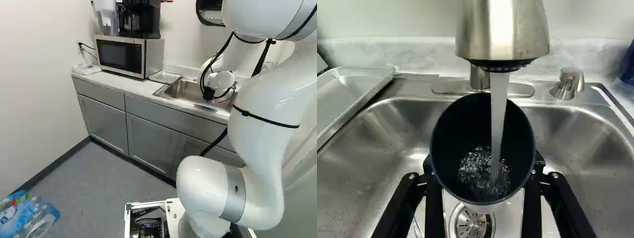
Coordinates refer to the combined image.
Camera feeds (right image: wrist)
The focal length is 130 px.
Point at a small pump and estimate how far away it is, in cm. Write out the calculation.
Position in the image: (568, 83)
Endpoints: (561, 99), (577, 68)
Size in the image = sqrt((577 - 561)**2 + (99 - 68)**2) = 35 px
Physical size ~ 6.9 cm
Distance = focal length * physical size / size in the image = 130 * 6.9 / 35 = 25.6 cm
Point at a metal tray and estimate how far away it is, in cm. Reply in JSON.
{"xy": [344, 96], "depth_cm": 33.2}
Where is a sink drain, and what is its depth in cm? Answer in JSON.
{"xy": [469, 225], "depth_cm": 31.5}
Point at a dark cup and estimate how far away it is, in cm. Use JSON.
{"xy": [445, 143], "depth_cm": 13.4}
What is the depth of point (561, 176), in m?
0.117
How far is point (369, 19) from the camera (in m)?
0.339
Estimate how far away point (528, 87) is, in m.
0.325
